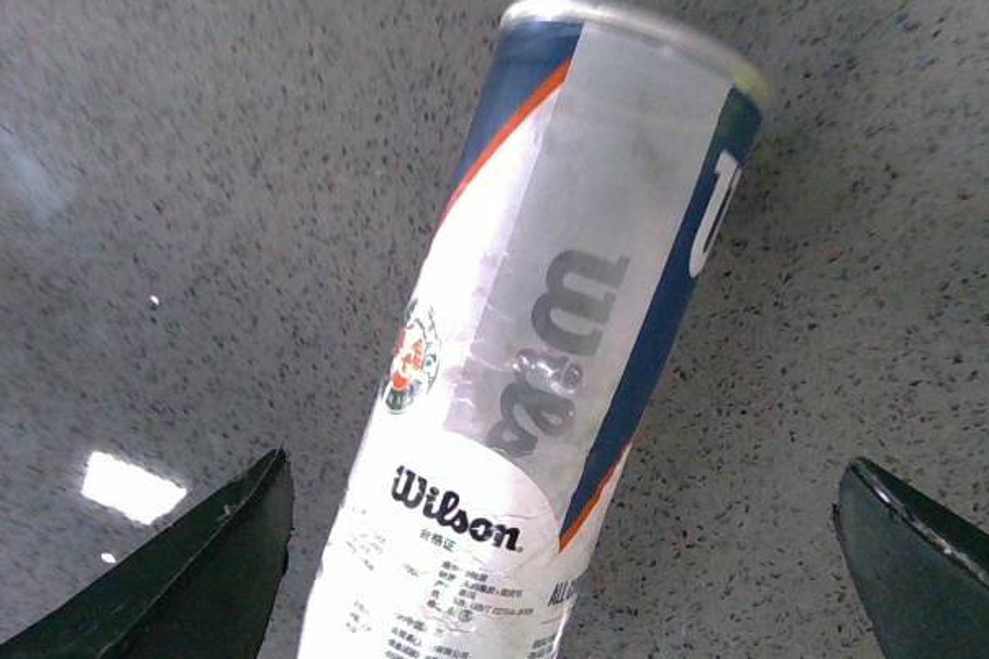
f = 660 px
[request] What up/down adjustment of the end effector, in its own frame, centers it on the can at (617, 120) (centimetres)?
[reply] Up by 3.7 centimetres.
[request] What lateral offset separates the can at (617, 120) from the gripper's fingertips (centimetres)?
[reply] Right by 1.8 centimetres.
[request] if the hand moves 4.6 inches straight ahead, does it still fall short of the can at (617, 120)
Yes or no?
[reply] No.
